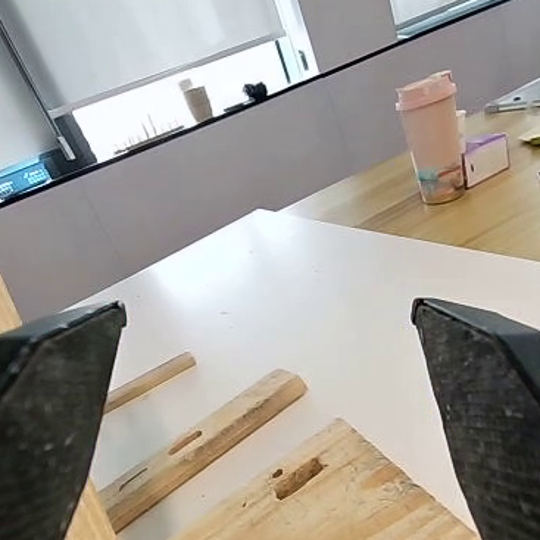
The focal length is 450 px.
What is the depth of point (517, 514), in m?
0.065
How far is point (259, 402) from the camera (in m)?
0.394
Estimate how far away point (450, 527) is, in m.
0.209
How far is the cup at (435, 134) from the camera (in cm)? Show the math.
Physical span: about 18.1 cm
Opposite edges: (421, 81), (454, 200)
Apparent span = sqrt((454 - 421)^2 + (200 - 81)^2) = 123 px
Distance from the camera = focal length * physical span / apparent span = 450 * 18.1 / 123 = 66.2 cm
